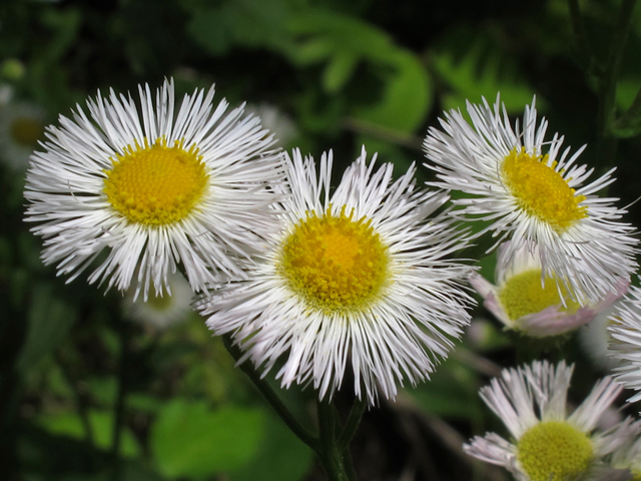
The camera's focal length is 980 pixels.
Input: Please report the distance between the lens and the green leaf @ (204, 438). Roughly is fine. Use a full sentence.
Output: Along the camera's viewing axis, the green leaf @ (204, 438) is 143 mm out.
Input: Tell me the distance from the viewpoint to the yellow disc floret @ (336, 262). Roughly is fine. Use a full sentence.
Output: The estimated depth of the yellow disc floret @ (336, 262) from the camera is 75 mm.
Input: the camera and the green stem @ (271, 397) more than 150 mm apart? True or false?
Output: False.
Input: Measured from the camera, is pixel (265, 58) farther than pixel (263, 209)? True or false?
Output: True.
